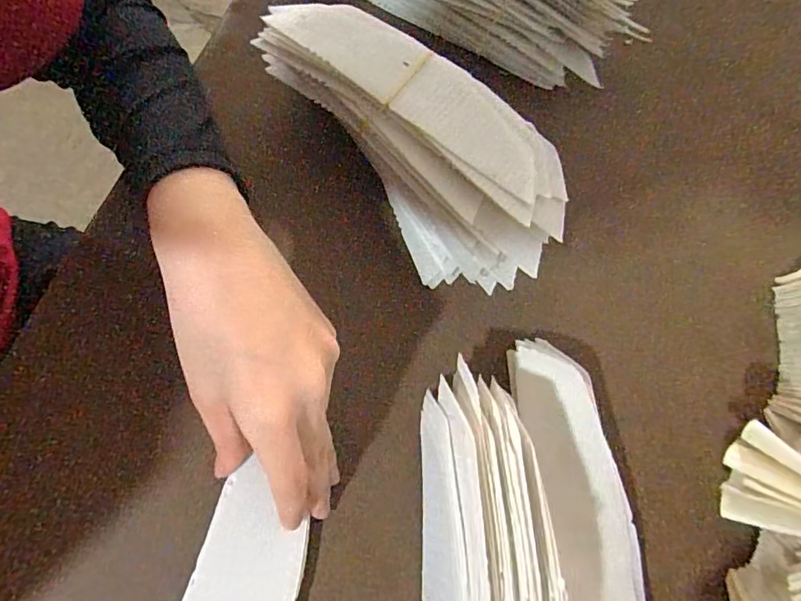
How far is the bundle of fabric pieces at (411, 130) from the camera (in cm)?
31.8
